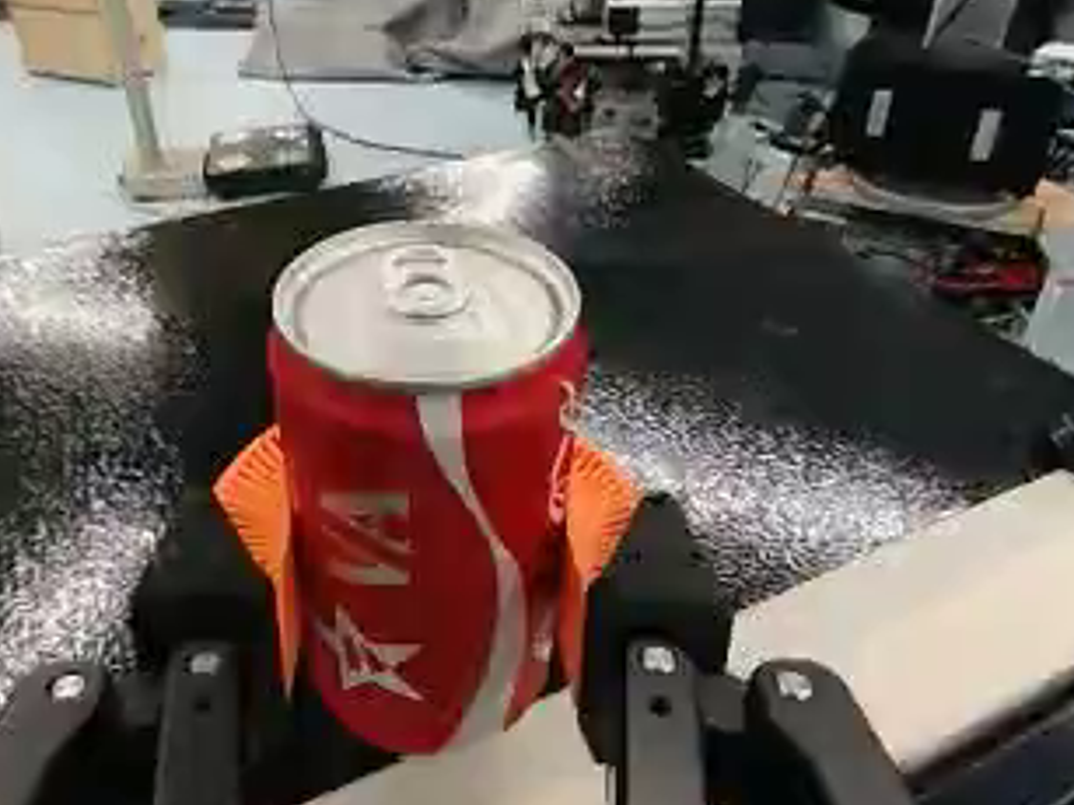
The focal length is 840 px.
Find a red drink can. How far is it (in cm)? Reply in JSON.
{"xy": [400, 614], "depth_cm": 15.8}
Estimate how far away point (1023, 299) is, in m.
1.478
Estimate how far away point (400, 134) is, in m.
2.812
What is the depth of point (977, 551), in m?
0.248
